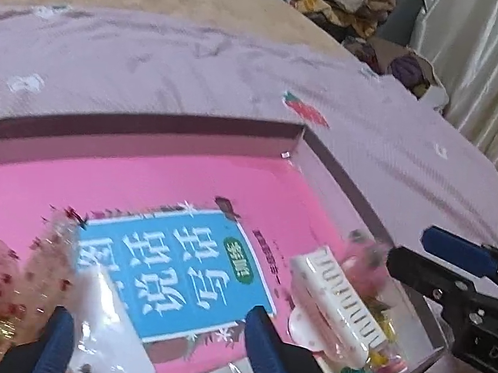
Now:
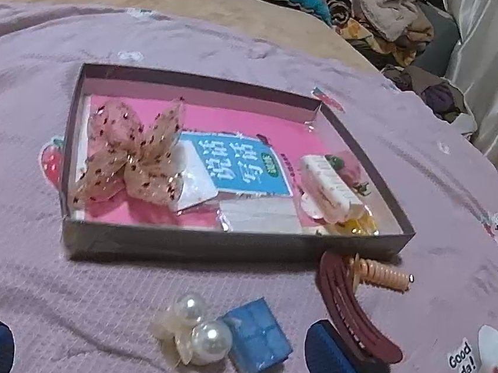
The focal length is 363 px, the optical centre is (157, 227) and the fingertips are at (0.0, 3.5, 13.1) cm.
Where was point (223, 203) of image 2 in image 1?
out of view
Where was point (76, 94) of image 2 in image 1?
out of view
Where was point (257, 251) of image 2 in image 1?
out of view
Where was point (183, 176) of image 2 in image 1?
[93, 343]
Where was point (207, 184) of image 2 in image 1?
[133, 354]
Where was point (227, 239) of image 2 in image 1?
out of view
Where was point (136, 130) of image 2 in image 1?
[1, 278]
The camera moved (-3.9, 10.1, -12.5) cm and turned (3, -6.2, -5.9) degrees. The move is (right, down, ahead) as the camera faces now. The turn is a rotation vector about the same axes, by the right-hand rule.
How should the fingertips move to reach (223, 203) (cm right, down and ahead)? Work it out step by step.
Match in image 1: out of view, so can't triangulate
Depth by eye: about 27.0 cm
Right of the camera = (x - centre x) * depth / focal length = (223 - 157) * 27.0 / 363 = 4.9 cm
Down from the camera = (y - centre y) * depth / focal length = (203 - 227) * 27.0 / 363 = -1.8 cm
From the fingertips = (right, down, depth) - fingertips = (4.9, -1.8, 27.0) - (0.0, 3.5, 13.1) = (4.9, -5.3, 13.9) cm
Would closing now pinch that exact spot? no
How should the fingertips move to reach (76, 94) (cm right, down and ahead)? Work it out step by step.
Match in image 1: out of view, so can't triangulate
Depth by eye: about 30.9 cm
Right of the camera: about -7.4 cm
Down from the camera: about -12.1 cm
From the fingertips = (right, down, depth) - fingertips = (-7.4, -12.1, 30.9) - (0.0, 3.5, 13.1) = (-7.4, -15.6, 17.8) cm
Would closing now pinch that exact spot? no
